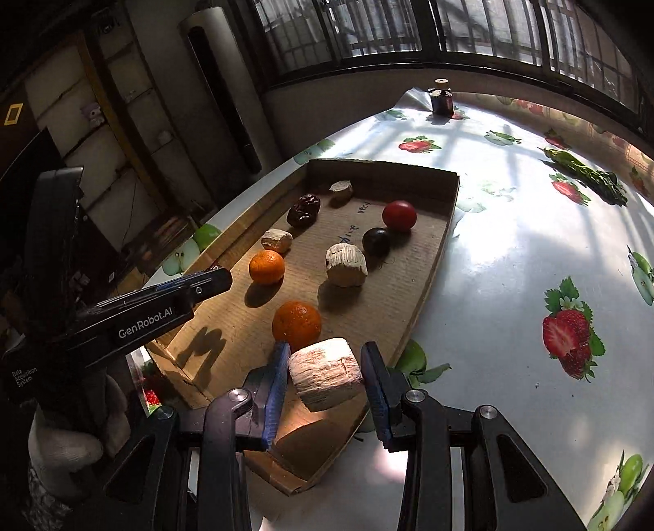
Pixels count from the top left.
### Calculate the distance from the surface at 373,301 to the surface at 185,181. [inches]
76.5

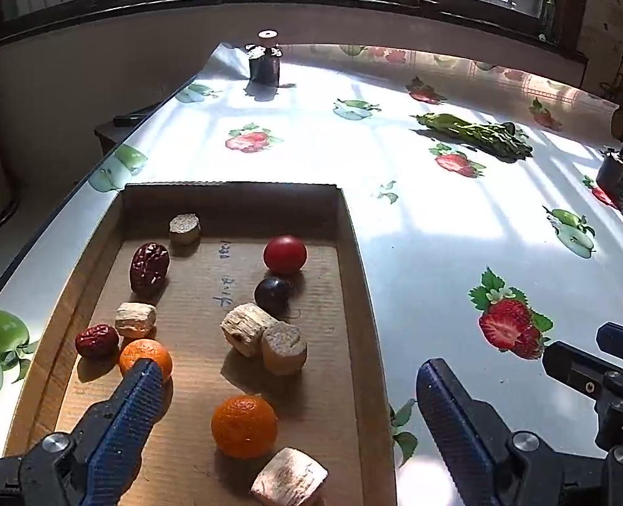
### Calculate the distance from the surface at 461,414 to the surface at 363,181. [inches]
13.5

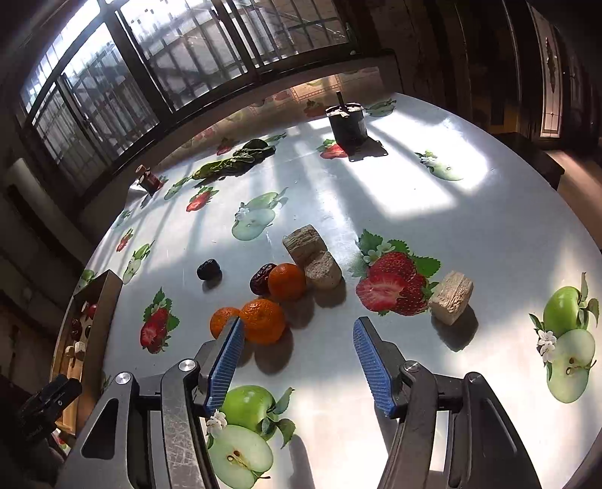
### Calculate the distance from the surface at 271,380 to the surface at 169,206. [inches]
17.3

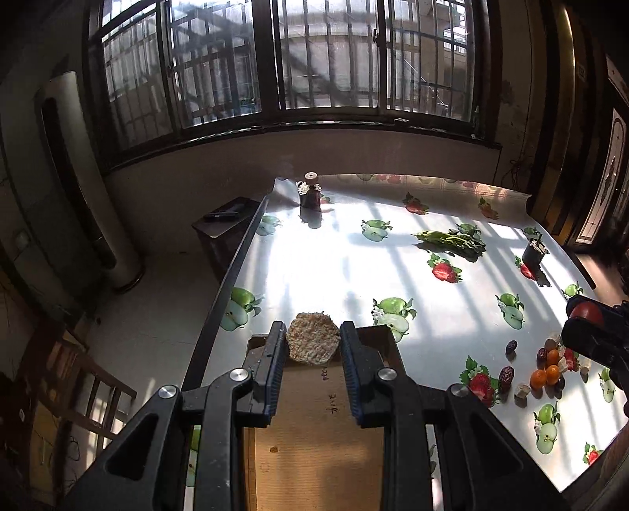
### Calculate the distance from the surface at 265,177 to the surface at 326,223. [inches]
33.1

